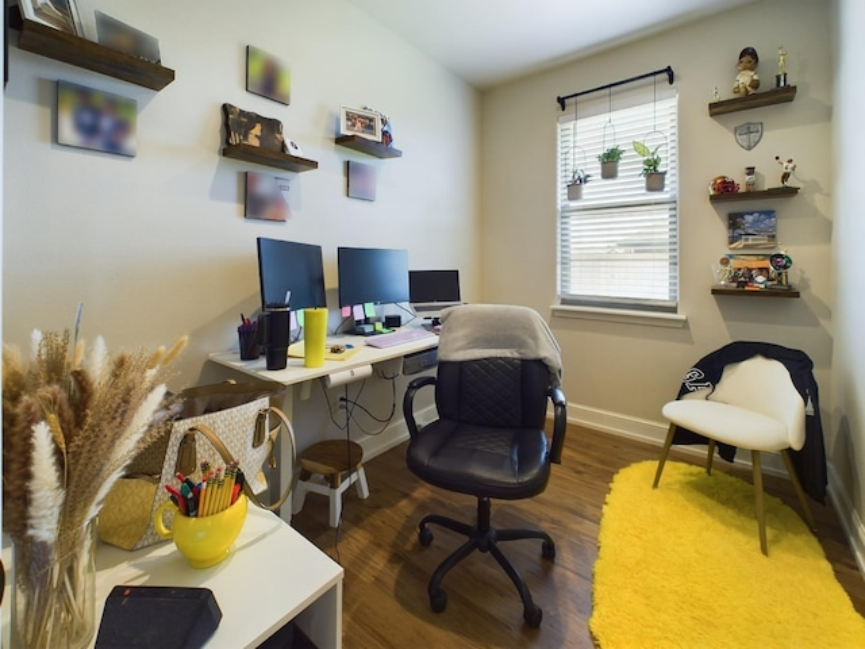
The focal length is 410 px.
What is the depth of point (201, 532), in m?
0.798
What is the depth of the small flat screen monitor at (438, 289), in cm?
284.2
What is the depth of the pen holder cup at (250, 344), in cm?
174.8
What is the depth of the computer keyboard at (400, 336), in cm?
221.5
